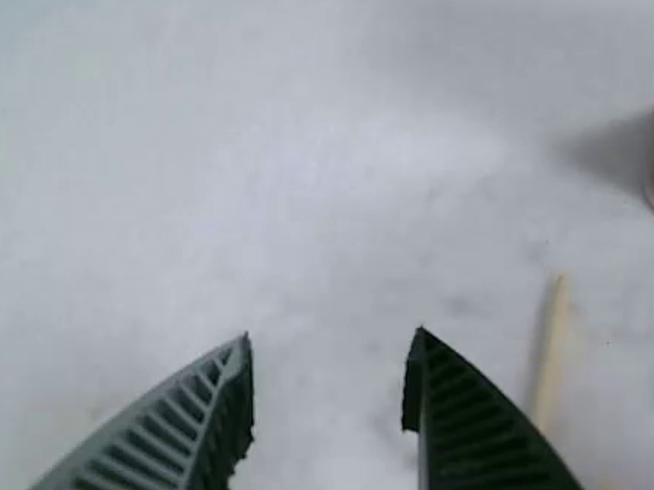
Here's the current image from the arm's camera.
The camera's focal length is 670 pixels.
Operator: Give me the range from the camera to the table at column 113, row 132.
Robot: Somewhere near 30.2 centimeters.
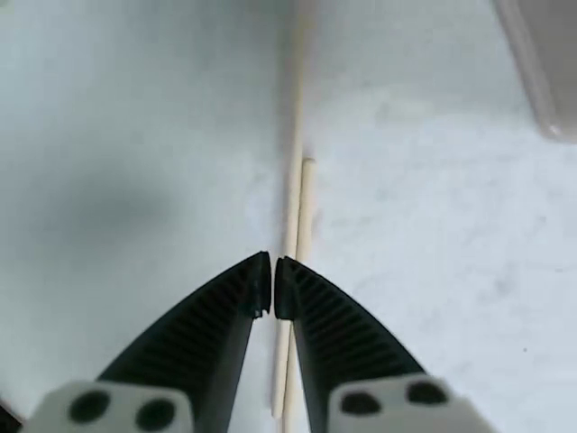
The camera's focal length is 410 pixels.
Operator: Give me the range from the camera to point column 257, row 411.
Robot: Somewhere near 19.6 centimeters.
